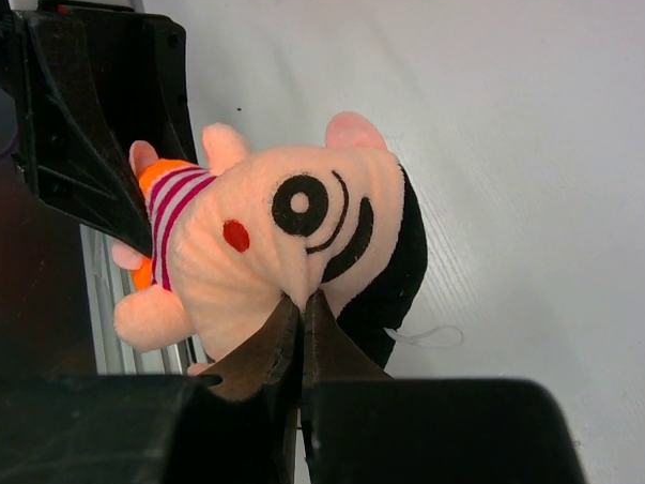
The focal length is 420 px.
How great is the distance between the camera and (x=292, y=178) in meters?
0.141

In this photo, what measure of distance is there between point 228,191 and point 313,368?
0.088 metres

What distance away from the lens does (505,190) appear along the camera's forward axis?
1.158ft

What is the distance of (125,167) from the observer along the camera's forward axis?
0.706 feet

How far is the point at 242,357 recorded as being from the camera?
87mm

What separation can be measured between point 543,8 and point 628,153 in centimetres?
16.4

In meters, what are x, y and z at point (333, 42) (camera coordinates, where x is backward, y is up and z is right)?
(-0.453, 0.213, 0.011)

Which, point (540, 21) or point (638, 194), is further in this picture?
point (540, 21)

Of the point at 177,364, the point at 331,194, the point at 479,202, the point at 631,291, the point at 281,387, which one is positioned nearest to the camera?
the point at 281,387

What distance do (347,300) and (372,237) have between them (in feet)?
0.080

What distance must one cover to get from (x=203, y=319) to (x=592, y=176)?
0.325 m

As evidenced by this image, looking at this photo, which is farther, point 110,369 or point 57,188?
point 110,369

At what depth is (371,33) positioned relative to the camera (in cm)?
44.1

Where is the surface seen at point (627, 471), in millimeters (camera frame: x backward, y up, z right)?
(-273, -150, 200)

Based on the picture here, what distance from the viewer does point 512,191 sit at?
1.151 ft

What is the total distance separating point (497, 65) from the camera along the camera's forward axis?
0.390 m

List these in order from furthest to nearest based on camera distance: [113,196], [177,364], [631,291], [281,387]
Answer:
[177,364]
[631,291]
[113,196]
[281,387]

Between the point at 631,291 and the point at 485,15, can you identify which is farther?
the point at 485,15

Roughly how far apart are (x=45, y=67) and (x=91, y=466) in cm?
21.7

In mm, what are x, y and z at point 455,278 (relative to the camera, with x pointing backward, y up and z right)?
(-342, -30, 107)

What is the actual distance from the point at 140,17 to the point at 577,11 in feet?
1.232

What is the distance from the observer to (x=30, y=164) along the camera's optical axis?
0.223 meters

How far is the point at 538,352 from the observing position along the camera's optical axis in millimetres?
309
